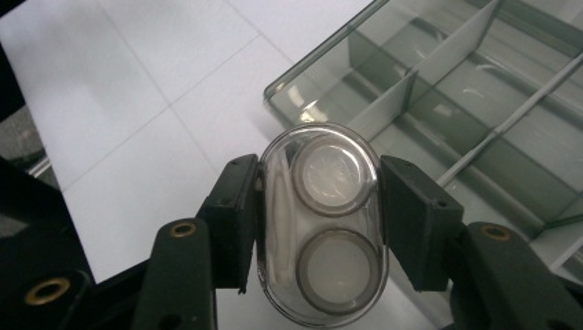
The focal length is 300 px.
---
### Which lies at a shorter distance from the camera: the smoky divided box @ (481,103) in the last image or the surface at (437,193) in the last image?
The surface at (437,193) in the last image

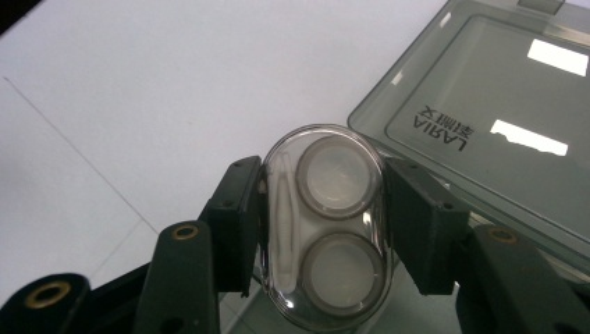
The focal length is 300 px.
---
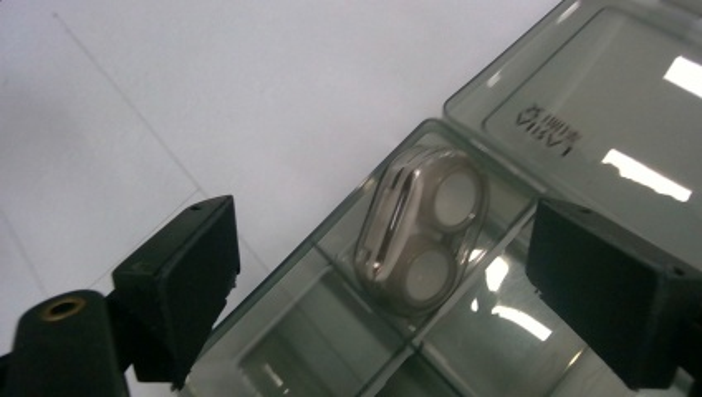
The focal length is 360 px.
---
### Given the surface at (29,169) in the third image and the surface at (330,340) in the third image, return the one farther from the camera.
The surface at (29,169) in the third image

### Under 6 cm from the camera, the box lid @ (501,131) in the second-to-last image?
No

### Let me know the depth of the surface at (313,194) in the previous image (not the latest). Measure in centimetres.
About 8.7 cm

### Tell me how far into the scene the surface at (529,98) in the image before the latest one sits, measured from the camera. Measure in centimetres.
About 15.1 cm

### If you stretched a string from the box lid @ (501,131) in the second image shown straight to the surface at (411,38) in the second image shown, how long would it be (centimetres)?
About 7.8 cm

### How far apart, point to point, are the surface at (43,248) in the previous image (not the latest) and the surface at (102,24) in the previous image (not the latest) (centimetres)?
About 18.0 cm

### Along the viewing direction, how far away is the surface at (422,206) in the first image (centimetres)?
About 7.2 cm

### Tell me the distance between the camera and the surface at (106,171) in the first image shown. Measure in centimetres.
About 22.6 cm

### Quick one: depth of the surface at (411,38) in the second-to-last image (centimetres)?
About 18.4 cm

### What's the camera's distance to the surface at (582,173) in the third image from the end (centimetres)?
About 15.5 cm

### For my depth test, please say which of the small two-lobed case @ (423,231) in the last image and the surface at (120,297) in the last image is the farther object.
The small two-lobed case @ (423,231) in the last image

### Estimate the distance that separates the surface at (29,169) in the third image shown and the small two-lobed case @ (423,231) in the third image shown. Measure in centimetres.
About 23.1 cm

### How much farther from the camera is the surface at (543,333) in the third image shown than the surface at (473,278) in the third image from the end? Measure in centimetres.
7.9 cm

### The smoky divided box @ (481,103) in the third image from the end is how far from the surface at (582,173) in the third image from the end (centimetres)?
About 6.0 cm

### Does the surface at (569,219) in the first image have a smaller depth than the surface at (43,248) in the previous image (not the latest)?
Yes

